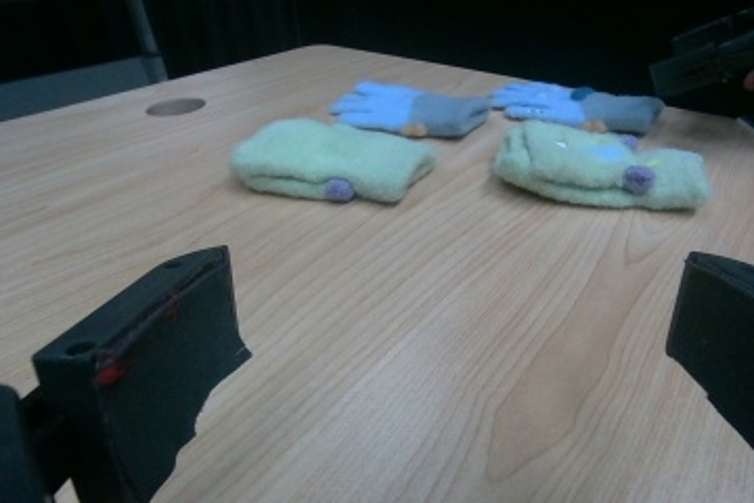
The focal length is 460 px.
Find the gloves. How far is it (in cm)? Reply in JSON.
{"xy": [327, 160], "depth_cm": 26.3}
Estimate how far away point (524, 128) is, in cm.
27.5
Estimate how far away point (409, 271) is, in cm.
20.8
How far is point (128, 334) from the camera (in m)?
0.063
